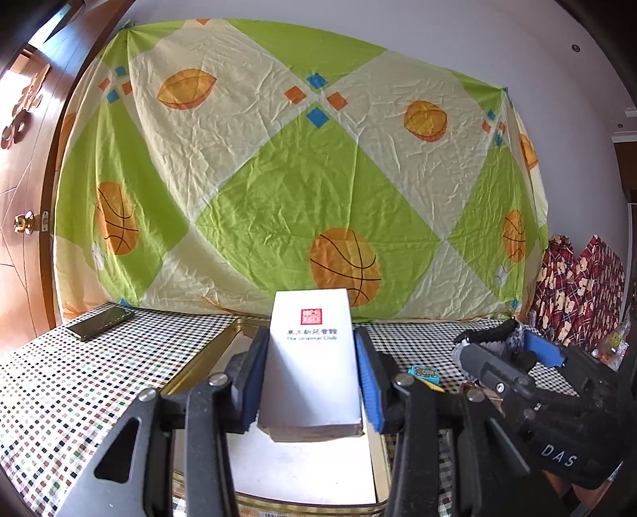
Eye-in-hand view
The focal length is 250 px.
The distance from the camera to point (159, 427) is 55 millimetres.
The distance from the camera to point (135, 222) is 409 millimetres.
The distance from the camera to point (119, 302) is 434 millimetres.
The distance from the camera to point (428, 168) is 474 millimetres.
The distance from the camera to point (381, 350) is 416 millimetres.
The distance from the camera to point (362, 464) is 162 millimetres.
